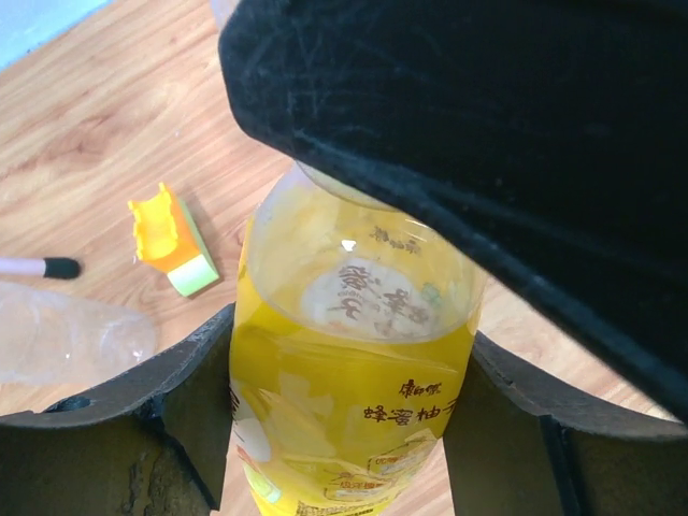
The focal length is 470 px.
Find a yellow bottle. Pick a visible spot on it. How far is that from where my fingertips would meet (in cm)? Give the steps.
Where the fingertips would meet: pixel (340, 316), depth ≈ 14.9 cm
Yellow bottle: pixel (360, 290), depth ≈ 9.6 cm
Ahead = object depth − fingertip depth = 9.6 − 14.9 = -5.3 cm
Right of the fingertips ≈ 0.5 cm
Down from the fingertips ≈ -1.2 cm
Distance = √(ahead² + right² + down²) = √((-5.3)² + 0.5² + (-1.2)²) = 5.5 cm
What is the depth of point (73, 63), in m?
0.485
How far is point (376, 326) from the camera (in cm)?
9.6
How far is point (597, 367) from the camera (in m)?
0.318
